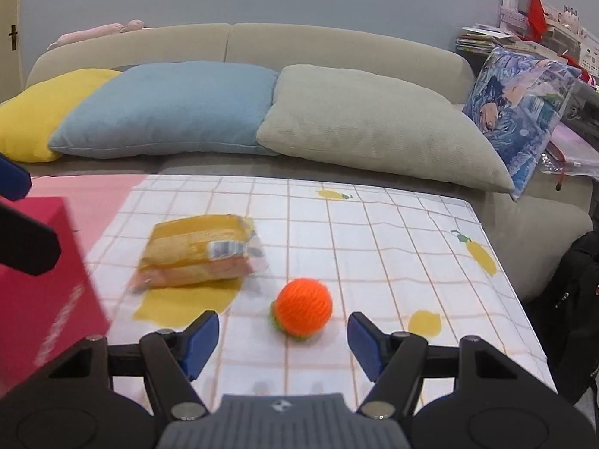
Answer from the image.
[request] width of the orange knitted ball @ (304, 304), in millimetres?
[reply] 42 millimetres.
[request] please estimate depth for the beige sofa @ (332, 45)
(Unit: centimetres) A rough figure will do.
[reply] 101 centimetres.
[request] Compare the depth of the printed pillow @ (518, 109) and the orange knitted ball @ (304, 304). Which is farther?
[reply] The printed pillow.
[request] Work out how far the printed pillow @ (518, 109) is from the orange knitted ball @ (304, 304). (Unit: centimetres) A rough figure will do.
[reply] 65 centimetres.
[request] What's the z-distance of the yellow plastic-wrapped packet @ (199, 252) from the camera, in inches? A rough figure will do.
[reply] 10 inches.
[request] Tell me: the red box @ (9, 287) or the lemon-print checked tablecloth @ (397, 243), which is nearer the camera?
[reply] The red box.
